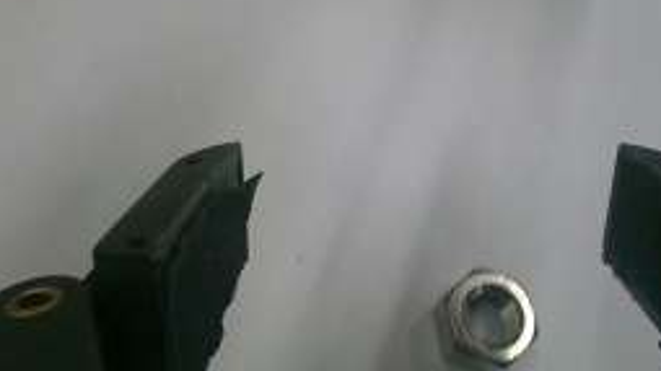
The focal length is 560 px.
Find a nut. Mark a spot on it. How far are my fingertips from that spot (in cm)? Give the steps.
Where the fingertips would meet: at (426, 182), depth ≈ 11.4 cm
Nut: at (486, 325), depth ≈ 13.1 cm
Ahead = object depth - fingertip depth = 13.1 - 11.4 = 1.7 cm
Right of the fingertips ≈ 1.6 cm
Down from the fingertips ≈ 3.4 cm
Distance = sqrt(ahead^2 + right^2 + down^2) = sqrt(1.7^2 + 1.6^2 + 3.4^2) = 4.1 cm
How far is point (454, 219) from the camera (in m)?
0.154
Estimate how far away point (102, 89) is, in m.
0.158
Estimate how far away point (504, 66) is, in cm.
18.3
